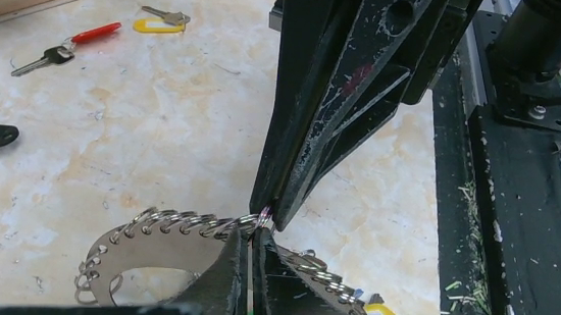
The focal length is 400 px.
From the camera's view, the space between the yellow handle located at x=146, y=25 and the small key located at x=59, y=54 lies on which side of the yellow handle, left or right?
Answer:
left
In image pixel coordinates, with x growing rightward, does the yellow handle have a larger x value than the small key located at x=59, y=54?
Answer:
yes
